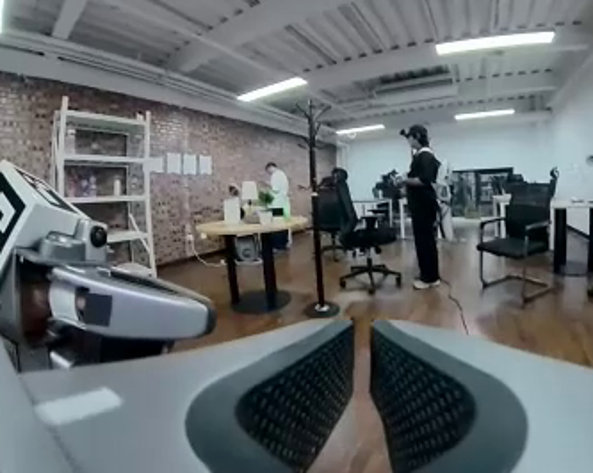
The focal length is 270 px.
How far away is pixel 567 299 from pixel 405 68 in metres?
3.410

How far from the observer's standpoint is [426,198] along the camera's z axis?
226.6cm

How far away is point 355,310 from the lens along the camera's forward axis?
7.397ft

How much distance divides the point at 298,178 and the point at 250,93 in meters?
2.992

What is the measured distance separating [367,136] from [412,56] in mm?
2762

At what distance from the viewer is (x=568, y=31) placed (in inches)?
61.20

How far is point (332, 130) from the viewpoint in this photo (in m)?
5.551

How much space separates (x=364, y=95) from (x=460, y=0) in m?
2.907

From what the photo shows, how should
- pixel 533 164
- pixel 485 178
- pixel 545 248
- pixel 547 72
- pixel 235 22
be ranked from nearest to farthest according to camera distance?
pixel 545 248 → pixel 235 22 → pixel 547 72 → pixel 533 164 → pixel 485 178

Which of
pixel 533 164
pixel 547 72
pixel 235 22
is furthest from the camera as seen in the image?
pixel 533 164

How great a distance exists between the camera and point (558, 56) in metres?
2.246

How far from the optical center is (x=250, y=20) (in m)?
2.331

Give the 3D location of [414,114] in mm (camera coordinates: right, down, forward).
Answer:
(2477, -2629, 5017)

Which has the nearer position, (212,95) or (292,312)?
(292,312)

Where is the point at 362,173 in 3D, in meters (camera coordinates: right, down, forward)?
(1.483, -1.442, 5.925)

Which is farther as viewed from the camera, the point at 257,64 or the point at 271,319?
the point at 257,64

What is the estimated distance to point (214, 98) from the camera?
4105mm

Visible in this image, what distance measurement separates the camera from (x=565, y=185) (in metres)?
3.283

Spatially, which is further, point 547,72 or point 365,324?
point 547,72

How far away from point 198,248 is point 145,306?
4562 mm

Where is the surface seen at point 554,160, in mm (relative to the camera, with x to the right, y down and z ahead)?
(5144, -1356, 3679)

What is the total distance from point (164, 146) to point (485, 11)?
463.4 centimetres

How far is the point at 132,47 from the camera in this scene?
115.84 inches
